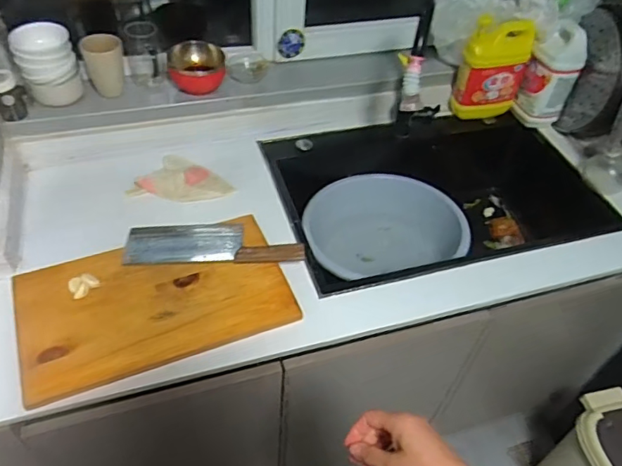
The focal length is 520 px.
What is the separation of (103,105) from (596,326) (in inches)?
49.49

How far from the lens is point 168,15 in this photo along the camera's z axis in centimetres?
133.2

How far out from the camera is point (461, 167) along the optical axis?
4.708 feet

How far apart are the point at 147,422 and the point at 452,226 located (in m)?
0.951

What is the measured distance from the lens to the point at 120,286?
2.735 ft

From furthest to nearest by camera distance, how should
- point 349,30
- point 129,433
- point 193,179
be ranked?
1. point 129,433
2. point 349,30
3. point 193,179

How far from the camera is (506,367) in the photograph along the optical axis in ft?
5.062

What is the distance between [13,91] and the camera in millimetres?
956

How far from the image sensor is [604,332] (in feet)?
4.135

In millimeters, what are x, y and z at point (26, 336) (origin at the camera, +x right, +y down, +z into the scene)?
(-420, 153, 760)

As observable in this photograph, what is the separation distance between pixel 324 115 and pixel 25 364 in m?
0.810

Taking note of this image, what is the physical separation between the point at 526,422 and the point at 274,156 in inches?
41.67

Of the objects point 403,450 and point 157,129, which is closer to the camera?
point 403,450

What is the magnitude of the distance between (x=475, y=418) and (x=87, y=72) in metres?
1.337

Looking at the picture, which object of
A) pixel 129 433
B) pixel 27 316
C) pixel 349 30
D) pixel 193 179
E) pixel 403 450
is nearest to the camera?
pixel 403 450

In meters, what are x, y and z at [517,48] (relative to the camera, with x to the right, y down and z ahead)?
(0.441, -0.392, 1.115)

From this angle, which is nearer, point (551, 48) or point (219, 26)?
point (551, 48)

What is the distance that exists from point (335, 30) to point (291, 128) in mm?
235

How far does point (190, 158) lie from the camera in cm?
113.1

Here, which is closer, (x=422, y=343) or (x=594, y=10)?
(x=594, y=10)

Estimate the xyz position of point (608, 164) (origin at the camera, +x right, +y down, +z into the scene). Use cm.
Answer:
(60.1, -13.8, 104.5)

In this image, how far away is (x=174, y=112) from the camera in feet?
3.749

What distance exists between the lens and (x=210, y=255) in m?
0.889
